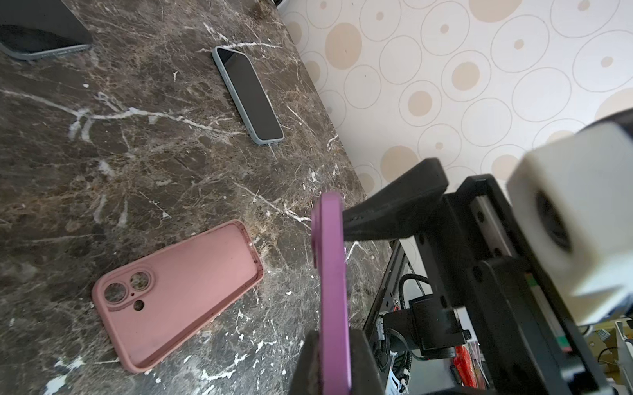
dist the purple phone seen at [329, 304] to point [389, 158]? The purple phone seen at [329, 304] and point [389, 158] are 0.678 m apart.
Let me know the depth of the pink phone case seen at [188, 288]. Looking through the camera, the pink phone case seen at [188, 288] is about 0.253 m away.
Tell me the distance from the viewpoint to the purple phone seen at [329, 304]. The purple phone seen at [329, 304] has a depth from the camera of 0.076 m.
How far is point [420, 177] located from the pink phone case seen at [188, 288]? From point [420, 177] to the pink phone case seen at [188, 288] it is 0.226 m.
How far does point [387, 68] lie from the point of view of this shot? The camera sees point [387, 68] at a depth of 0.653 m.
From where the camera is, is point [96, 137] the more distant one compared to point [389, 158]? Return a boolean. False
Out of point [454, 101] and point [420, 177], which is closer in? Of point [420, 177] and point [454, 101], the one nearer the lens is point [420, 177].
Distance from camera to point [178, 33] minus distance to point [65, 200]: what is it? The distance from the camera to point [178, 33] minus the distance to point [65, 200] comes out to 0.155 m.
